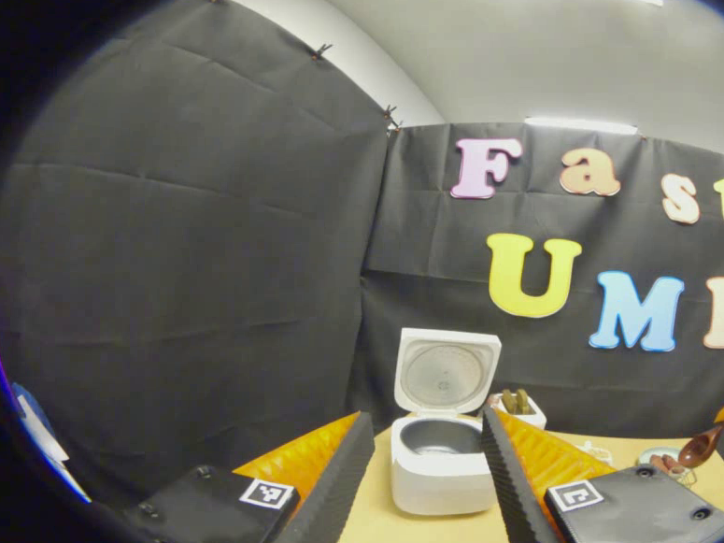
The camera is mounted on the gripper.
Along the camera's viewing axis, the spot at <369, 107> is 51.0 in out.
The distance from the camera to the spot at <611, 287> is 30.7 in.
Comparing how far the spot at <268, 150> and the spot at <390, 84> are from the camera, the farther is the spot at <390, 84>.
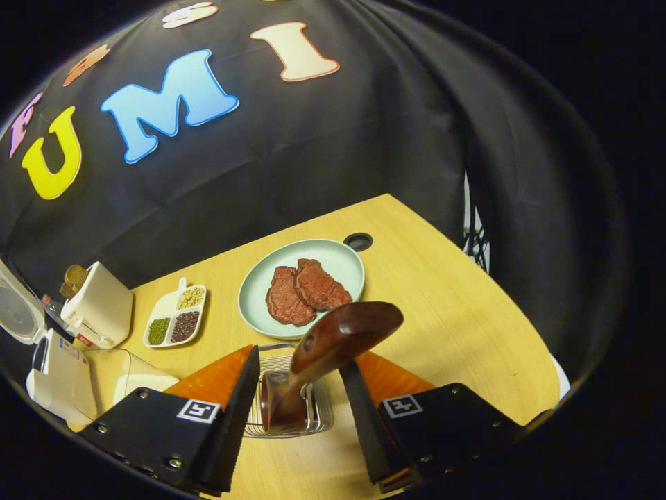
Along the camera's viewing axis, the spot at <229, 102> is 15.3 in out.
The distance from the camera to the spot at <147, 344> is 11.0 in.
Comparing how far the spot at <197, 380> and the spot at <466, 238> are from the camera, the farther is the spot at <466, 238>.
